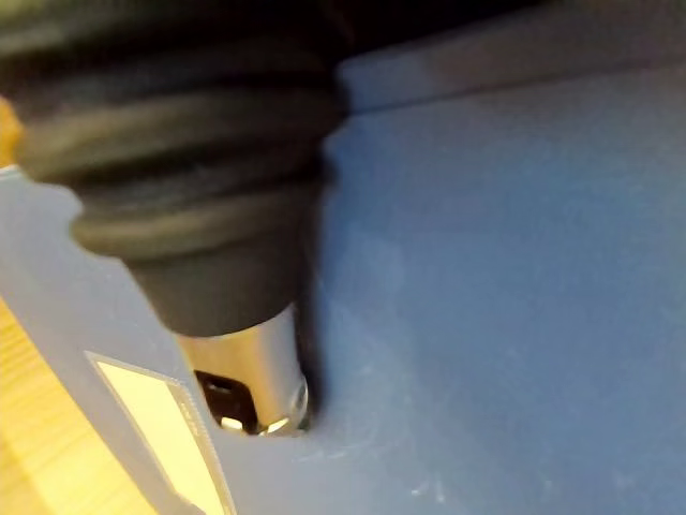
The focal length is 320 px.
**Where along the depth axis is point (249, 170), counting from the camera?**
0.06 m

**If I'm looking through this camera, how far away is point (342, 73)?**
0.07 m

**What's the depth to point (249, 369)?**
0.10 m

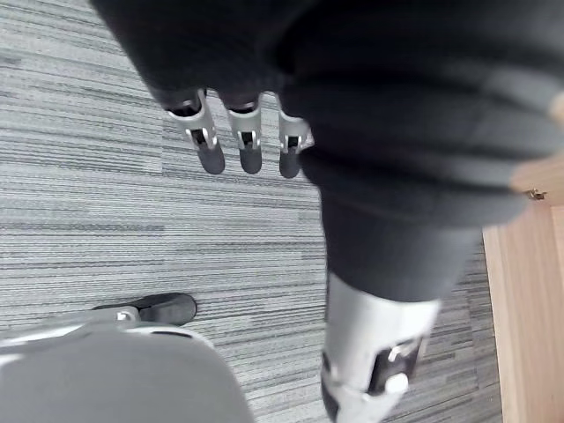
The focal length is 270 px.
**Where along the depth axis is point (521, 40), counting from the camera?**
0.04 m

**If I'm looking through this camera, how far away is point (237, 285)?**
0.60 m

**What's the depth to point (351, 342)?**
0.07 m

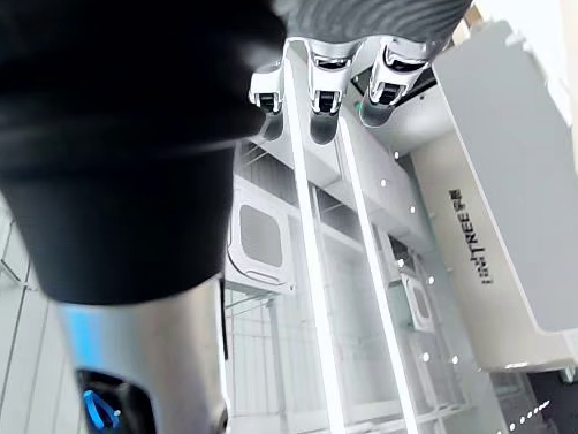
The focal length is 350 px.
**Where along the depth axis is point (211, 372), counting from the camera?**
0.07 m

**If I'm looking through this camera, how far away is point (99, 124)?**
0.05 m

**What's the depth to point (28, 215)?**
0.05 m

